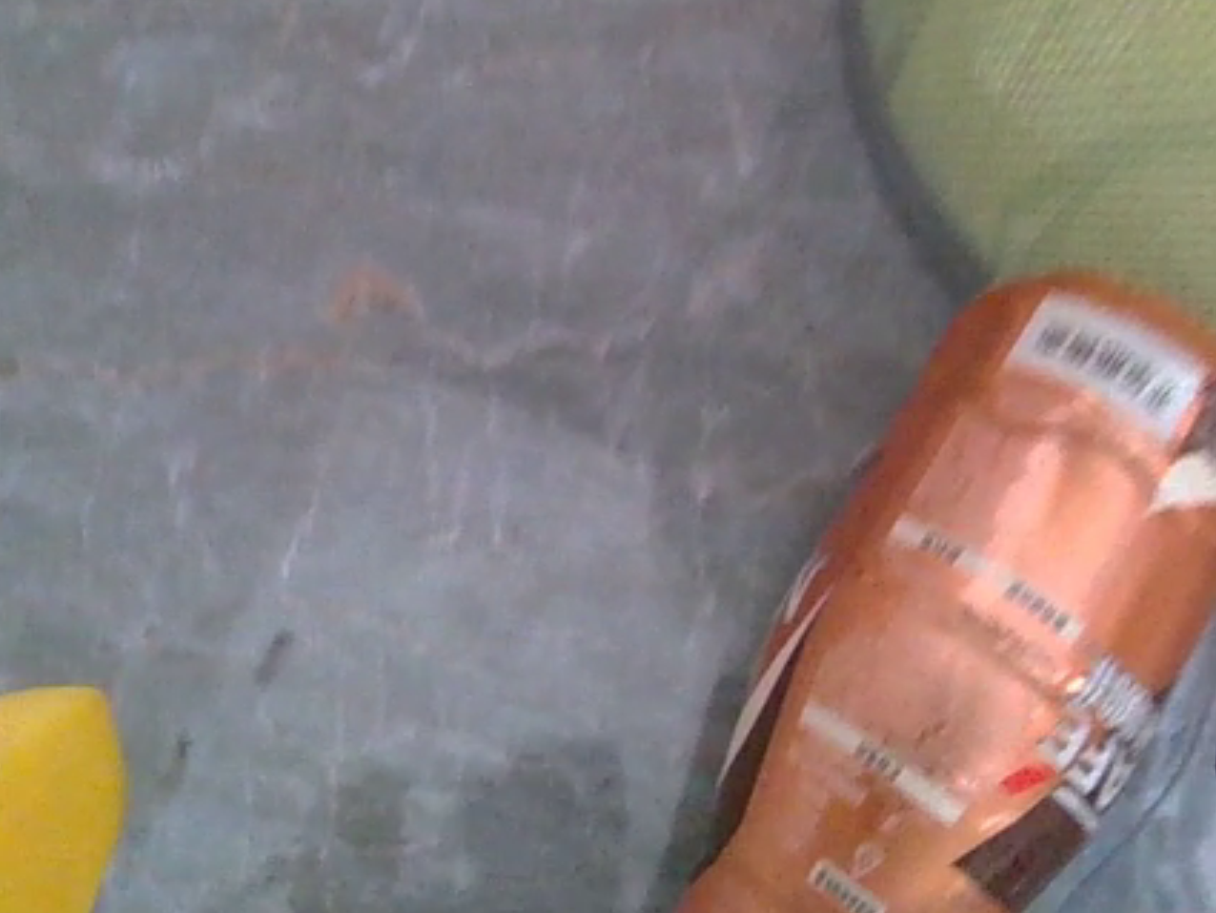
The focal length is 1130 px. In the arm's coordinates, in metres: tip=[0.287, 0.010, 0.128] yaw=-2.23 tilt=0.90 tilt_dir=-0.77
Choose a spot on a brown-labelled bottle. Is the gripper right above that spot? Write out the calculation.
Brown-labelled bottle: pixel (1008, 642)
Spot straight below the gripper: (582, 775)
Offset right in the image ≈ 0.059 m
Offset up in the image ≈ 0.015 m
Image right, in the arm's axes = (cos(yaw), sin(yaw)) = (cos(-2.23), sin(-2.23)) = (-0.612, -0.790)
Image up, in the arm's axes = (-sin(yaw), cos(yaw)) = (0.790, -0.612)
Move = offset right * image right + offset up * image up = 0.059 * (-0.612, -0.790) + 0.015 * (0.790, -0.612) = (-0.024, -0.056) m
Goal = tip + move = (0.287, 0.010) + (-0.024, -0.056) = (0.263, -0.046) m
Distance to move = sqrt((-0.024)^2 + (-0.056)^2) = 0.061 m
Lined up (within 0.02 m)? 0.061 >= 0.02, so no
